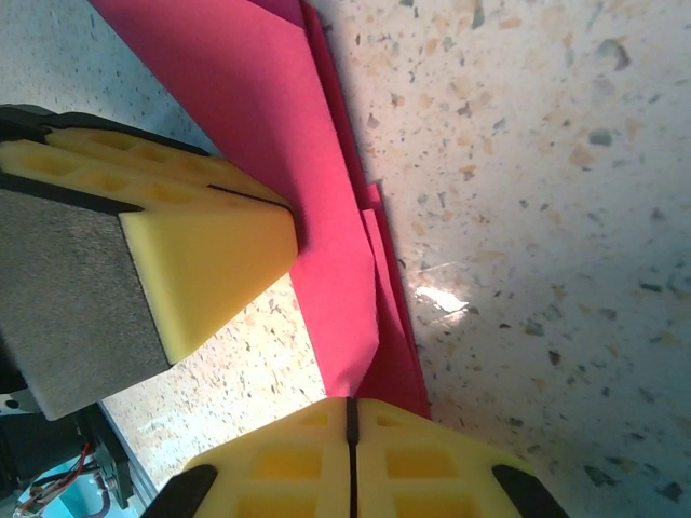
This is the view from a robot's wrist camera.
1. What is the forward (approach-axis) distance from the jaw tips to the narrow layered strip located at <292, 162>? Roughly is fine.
3 centimeters
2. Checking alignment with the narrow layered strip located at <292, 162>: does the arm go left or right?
left
